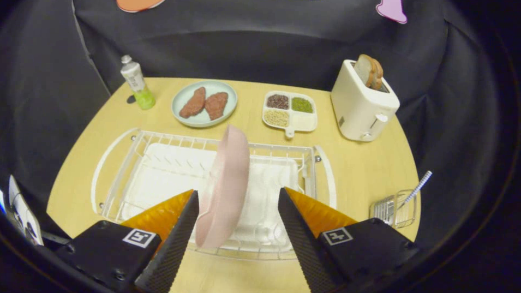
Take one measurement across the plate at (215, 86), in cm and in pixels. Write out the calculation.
True size ≈ 20.6 cm
Edges: (173, 114), (235, 93)
Size in pixels = √((235 − 173)² + (114 − 93)²) = 65 px
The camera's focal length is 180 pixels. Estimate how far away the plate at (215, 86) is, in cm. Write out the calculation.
Depth = focal length × true size / size in pixels = 180 × 20.6 / 65 = 57.0 cm
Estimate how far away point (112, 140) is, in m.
0.445
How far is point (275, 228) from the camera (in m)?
0.282
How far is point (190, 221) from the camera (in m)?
0.105
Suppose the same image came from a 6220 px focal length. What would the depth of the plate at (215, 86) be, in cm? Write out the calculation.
Depth = focal length × true size / size in pixels = 6220 × 20.6 / 65 = 1971.3 cm
